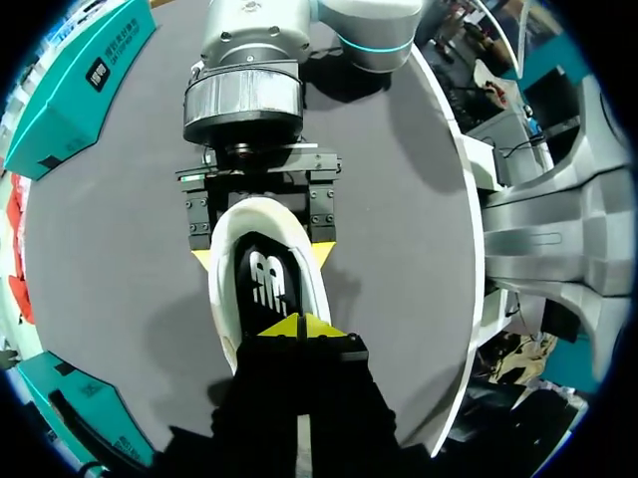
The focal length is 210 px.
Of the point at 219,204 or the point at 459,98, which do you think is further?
the point at 459,98

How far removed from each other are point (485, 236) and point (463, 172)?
33.7 cm

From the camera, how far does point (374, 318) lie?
23.4 centimetres

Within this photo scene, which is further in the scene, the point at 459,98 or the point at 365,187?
the point at 459,98

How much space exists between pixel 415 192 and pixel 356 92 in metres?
0.17

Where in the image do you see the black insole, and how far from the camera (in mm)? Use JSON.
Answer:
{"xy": [267, 284], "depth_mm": 178}

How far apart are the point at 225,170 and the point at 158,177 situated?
0.13m

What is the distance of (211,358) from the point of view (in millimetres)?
198

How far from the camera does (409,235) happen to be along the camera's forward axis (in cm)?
25.1

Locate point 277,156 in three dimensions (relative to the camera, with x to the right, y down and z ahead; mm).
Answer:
(-24, -58, 145)

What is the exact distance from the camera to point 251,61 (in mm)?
107

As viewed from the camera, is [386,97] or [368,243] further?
[386,97]

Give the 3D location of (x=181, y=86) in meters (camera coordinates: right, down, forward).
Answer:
(-0.194, -0.228, 0.212)

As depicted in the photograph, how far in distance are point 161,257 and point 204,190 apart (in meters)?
0.11

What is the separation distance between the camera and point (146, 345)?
0.18 m

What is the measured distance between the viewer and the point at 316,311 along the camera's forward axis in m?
0.13

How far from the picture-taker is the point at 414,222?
253 mm

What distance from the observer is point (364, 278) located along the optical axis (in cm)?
23.6
